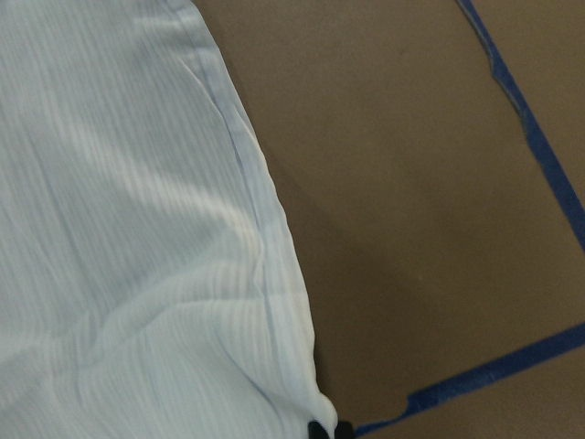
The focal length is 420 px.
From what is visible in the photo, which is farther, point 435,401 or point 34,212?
point 34,212

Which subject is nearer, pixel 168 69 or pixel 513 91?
pixel 513 91

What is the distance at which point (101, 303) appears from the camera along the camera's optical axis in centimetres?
23.9

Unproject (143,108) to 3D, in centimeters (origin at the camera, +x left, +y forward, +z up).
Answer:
(8.9, 25.1, 6.5)

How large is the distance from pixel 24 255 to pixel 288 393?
176 mm

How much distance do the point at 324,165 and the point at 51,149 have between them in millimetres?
166

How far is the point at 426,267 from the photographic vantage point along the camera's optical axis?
22.7 cm

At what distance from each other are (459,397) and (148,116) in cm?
23.0

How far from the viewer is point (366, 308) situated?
22.8 centimetres

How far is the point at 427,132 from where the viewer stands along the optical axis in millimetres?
236

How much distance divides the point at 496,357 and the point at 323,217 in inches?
4.55

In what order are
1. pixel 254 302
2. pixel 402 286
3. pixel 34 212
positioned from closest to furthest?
pixel 254 302 < pixel 402 286 < pixel 34 212

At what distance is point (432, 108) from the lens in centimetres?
23.8

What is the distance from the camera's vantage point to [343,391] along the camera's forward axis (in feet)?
0.736

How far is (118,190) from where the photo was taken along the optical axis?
0.245m

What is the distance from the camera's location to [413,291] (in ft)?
0.743

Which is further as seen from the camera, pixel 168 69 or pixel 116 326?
pixel 168 69

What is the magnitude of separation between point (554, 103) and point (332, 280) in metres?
0.155

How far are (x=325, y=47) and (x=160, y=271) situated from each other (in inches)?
6.35

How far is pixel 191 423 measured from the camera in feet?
0.685

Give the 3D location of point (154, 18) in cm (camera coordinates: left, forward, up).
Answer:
(8.6, 26.1, 12.3)

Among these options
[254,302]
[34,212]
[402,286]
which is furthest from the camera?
[34,212]

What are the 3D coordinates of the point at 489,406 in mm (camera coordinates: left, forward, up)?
(-100, 215, -96)
